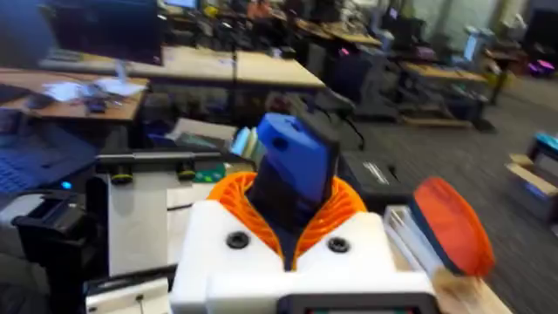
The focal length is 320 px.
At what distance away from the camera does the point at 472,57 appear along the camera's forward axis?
404.3 centimetres

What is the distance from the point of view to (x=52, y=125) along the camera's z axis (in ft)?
3.08

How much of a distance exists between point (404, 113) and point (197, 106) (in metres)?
2.60

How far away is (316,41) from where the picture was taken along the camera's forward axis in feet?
16.64

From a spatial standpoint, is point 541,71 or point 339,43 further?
point 541,71

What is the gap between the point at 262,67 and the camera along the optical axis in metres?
2.45

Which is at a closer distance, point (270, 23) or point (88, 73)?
point (88, 73)

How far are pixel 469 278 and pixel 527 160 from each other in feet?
9.22

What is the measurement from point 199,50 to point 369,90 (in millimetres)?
2166

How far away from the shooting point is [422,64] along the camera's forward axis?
4.16 meters

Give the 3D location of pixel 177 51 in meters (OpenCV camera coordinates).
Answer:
(-0.826, -0.785, 2.497)

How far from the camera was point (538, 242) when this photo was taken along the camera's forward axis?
2208 mm

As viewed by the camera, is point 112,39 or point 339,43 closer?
point 112,39

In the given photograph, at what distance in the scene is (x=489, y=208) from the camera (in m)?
2.50

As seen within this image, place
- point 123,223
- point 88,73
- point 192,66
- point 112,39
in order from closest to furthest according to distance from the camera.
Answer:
1. point 123,223
2. point 112,39
3. point 88,73
4. point 192,66

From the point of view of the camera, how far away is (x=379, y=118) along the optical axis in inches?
155.88

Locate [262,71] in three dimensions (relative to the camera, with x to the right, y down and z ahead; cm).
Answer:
(-14.7, -58.9, 234.2)

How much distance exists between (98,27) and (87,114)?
0.47 m

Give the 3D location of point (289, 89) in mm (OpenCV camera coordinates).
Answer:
(42, -439, 2231)

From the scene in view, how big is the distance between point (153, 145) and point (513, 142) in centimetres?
426.2

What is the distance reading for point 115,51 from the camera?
59.18 inches

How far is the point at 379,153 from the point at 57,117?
2.63 meters

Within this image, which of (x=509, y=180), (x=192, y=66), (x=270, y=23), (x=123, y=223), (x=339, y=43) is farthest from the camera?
(x=270, y=23)
